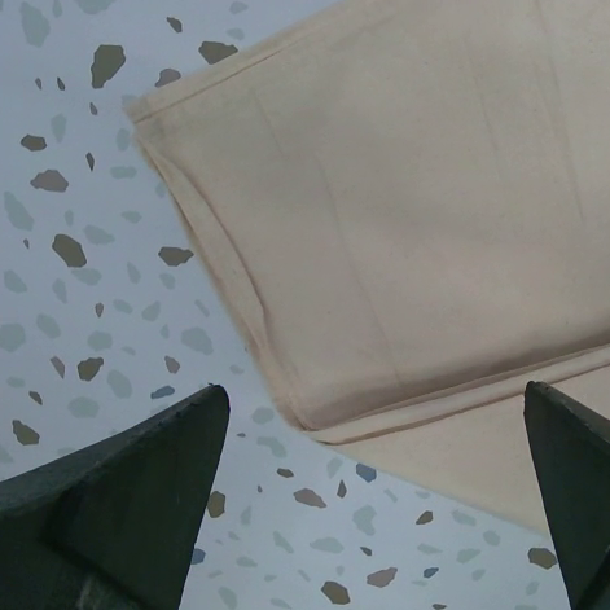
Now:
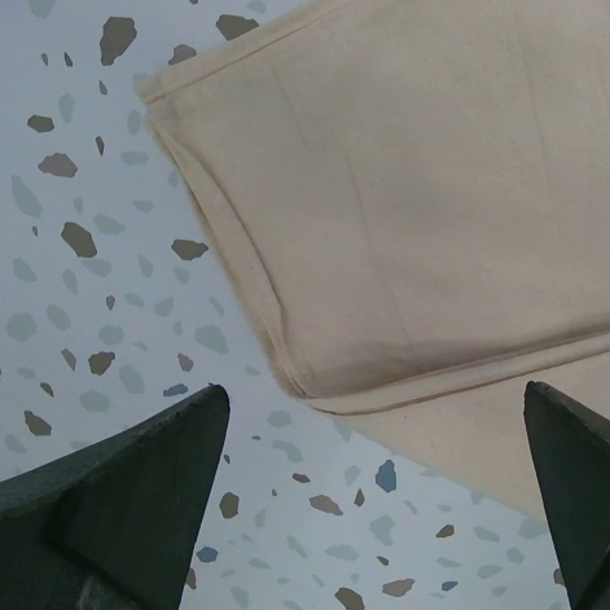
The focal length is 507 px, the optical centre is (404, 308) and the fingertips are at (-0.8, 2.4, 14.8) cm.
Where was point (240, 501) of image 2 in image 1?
[226, 500]
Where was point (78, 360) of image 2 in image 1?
[67, 367]
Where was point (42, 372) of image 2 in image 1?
[31, 380]
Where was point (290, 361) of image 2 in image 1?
[274, 360]
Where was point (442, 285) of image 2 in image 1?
[413, 285]
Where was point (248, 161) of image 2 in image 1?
[230, 173]
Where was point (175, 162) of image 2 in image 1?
[161, 175]
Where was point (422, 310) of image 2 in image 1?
[397, 308]
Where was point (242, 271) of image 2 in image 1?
[226, 275]
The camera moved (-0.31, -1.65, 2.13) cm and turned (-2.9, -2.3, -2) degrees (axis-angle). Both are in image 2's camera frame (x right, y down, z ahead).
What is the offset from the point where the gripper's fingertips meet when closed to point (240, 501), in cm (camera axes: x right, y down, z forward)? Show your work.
Match in image 1: (226, 500)
Lens distortion: small
Without the rotation = (226, 500) rotated by (2.9, 2.3, 2) degrees = (245, 463)
Parallax in y = 463 - 501 = -38 px
Pixels from centre = 463 - 308 = 155 px
Depth = (focal length × move down - pixels from centre × move ahead) / parallax = (507 × (-1.65) - 155 × 2.13) / (-38) = (-836.55 - 330.15) / (-38) = -1166.7 / (-38) = 30.7 cm
Right of the camera ≈ -10.1 cm
Down from the camera ≈ 11.9 cm
From the fingertips = (right, down, depth) - fingertips = (-10.1, 11.9, 30.7) - (-0.8, 2.4, 14.8) = (-9.3, 9.5, 15.9) cm
If I closed now, would that point be between the fingertips? no
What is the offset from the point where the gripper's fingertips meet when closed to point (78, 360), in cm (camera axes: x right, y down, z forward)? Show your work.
Match in image 1: (67, 367)
Lens distortion: small
Without the rotation = (67, 367) rotated by (2.9, 2.3, 2) degrees = (96, 329)
Parallax in y = 329 - 360 = -31 px
Pixels from centre = 329 - 308 = 21 px
Depth = (focal length × move down - pixels from centre × move ahead) / parallax = (507 × (-1.65) - 21 × 2.13) / (-31) = (-836.55 - 44.73) / (-31) = -881.28 / (-31) = 28.4 cm
Right of the camera ≈ -18.5 cm
Down from the camera ≈ 3.0 cm
From the fingertips = (right, down, depth) - fingertips = (-18.5, 3.0, 28.4) - (-0.8, 2.4, 14.8) = (-17.7, 0.6, 13.6) cm
If I closed now, would that point be between the fingertips? no
